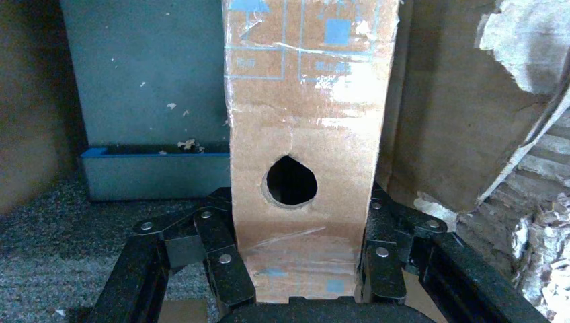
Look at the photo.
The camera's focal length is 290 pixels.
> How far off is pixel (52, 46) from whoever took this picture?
That's 25.5 centimeters.
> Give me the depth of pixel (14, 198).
Pixel (14, 198) sits about 22.5 centimeters away.
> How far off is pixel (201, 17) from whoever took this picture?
Depth: 21.9 centimeters.
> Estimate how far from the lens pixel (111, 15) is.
Close to 21.3 centimeters.
